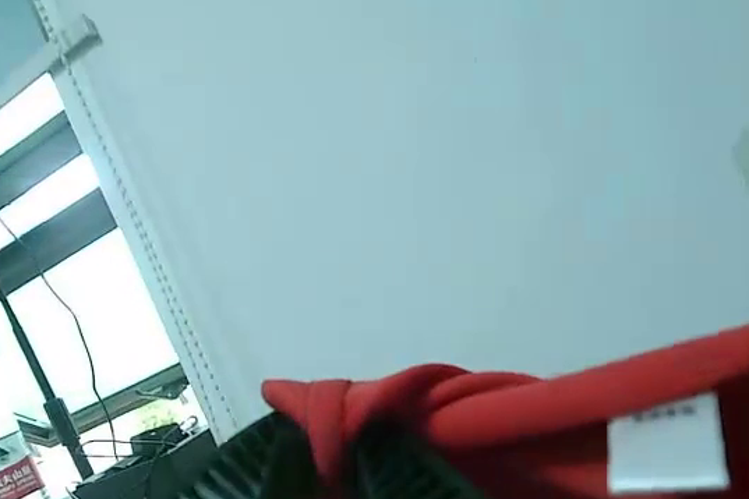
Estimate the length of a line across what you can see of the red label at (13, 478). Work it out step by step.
True size ≈ 4.3 cm
Edge pixels: (8, 466), (22, 496)
Apparent size = √((22 − 8)² + (496 − 466)²) = 33 px
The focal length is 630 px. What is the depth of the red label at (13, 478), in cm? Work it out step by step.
Distance from the camera = focal length × true size / apparent size = 630 × 4.3 / 33 = 82.1 cm
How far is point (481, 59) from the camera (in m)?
0.582
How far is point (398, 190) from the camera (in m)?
0.607
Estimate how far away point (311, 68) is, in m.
0.623
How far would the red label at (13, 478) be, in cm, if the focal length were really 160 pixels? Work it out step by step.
Distance from the camera = focal length × true size / apparent size = 160 × 4.3 / 33 = 20.8 cm
